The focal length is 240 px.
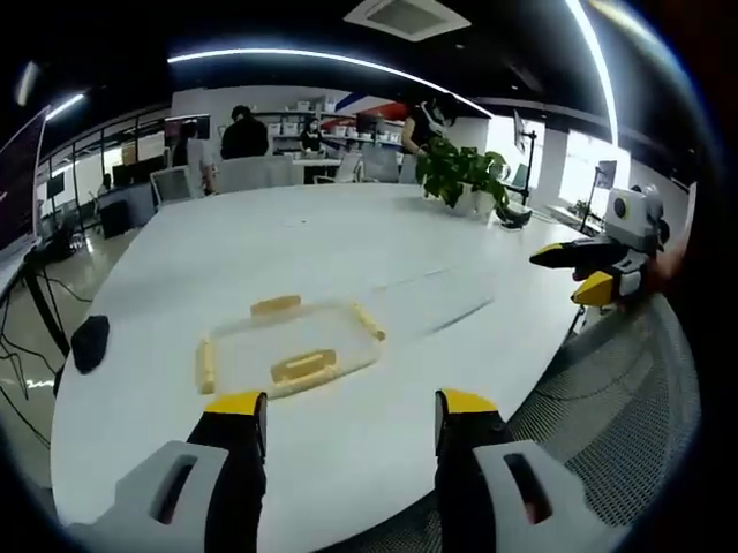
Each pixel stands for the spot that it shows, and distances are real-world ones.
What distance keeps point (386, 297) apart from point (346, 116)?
604.5cm

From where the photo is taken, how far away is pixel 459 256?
502 mm

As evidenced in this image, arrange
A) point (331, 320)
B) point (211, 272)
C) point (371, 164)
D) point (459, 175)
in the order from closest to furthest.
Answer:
1. point (331, 320)
2. point (211, 272)
3. point (459, 175)
4. point (371, 164)

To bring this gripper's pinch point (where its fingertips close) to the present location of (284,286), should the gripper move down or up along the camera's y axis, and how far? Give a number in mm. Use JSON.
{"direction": "up", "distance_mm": 39}

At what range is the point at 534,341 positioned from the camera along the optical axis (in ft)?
0.90

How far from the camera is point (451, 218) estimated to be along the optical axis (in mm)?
794

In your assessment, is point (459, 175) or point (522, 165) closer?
point (459, 175)

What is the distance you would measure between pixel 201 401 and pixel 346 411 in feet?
0.45

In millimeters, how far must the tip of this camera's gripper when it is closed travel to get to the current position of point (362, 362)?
120

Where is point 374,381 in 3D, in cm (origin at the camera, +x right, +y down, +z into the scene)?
(1.2, 9.8, 21.9)

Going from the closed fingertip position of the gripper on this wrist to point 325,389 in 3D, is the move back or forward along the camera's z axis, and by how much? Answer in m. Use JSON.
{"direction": "forward", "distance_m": 0.082}

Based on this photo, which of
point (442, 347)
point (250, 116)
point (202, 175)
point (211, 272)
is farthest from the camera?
point (250, 116)

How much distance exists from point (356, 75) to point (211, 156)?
4.28m

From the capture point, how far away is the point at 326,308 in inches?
12.30

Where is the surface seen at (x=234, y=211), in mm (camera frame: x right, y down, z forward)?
(-410, -217, 691)

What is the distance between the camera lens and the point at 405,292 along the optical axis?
1.191 ft

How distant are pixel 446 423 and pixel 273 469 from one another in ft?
0.47

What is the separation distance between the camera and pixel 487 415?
77mm

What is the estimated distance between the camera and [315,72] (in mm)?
3696

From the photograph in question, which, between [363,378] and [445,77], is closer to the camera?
[363,378]

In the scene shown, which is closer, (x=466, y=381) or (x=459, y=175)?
(x=466, y=381)

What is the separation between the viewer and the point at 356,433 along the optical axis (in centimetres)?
17.0

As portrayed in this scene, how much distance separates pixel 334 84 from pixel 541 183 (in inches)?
203.45

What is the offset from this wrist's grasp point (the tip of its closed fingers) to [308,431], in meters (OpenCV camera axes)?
(-0.041, 0.073, 0.043)

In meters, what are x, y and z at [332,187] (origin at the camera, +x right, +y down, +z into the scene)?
(-0.141, -0.440, 1.114)

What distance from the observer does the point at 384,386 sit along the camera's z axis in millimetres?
215

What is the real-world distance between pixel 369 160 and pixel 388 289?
9.178 ft
